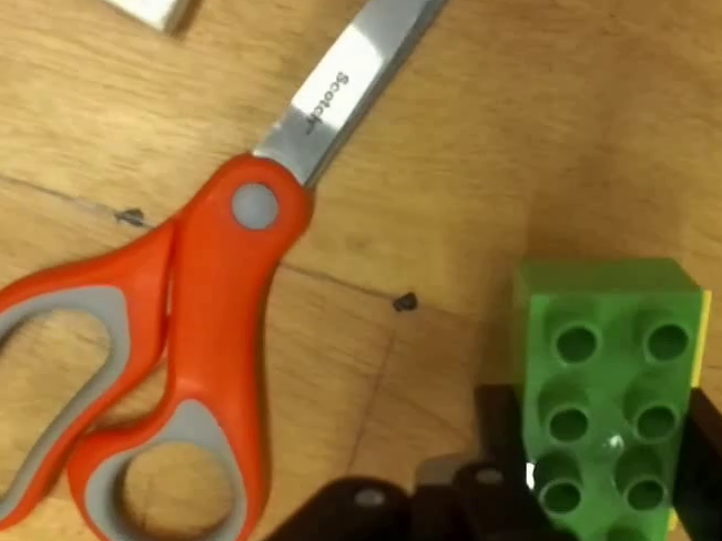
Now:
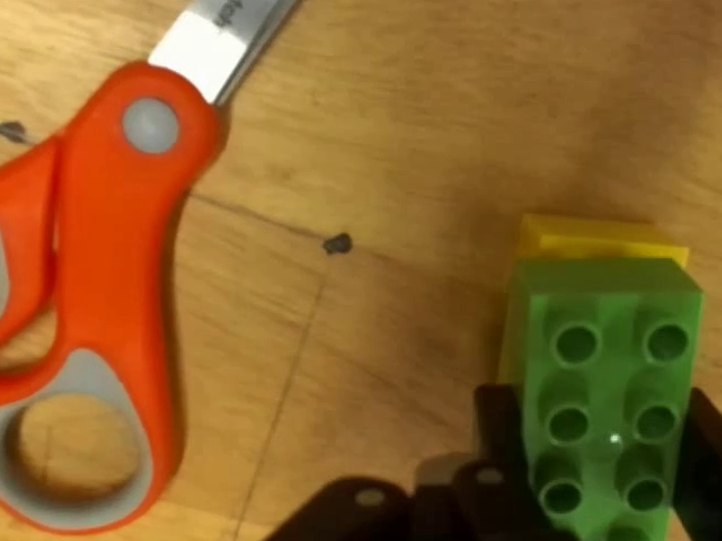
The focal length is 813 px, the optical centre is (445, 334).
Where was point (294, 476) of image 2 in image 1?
hidden
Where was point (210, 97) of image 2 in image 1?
[301, 180]
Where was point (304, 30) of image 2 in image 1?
[376, 124]
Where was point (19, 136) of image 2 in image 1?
[138, 221]
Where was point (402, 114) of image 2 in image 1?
[458, 190]
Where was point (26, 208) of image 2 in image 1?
[146, 280]
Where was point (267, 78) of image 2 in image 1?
[346, 164]
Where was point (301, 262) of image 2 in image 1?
[373, 319]
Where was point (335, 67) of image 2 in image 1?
[402, 152]
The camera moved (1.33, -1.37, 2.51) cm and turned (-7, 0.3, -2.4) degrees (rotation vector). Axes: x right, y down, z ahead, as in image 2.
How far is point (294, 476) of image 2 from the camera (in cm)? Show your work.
Same point in image 1: hidden, so can't triangulate
Depth ≈ 20.2 cm
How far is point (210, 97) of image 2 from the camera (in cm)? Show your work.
Same point in image 1: (301, 180)
Lens distortion: small
With the camera's turn undone = (301, 180) rotated by (7, -0.3, 2.4) degrees = (301, 68)
Shift in x = 301 - 210 = 91 px
Pixels from centre = 301 - 445 = -144 px
Depth = (focal length · move right - pixels from centre · move ahead) / shift = (813 · 1.33 - (-144) · 2.51) / 91 = (1081.29 - (-361.44)) / 91 = 1442.73 / 91 = 15.9 cm
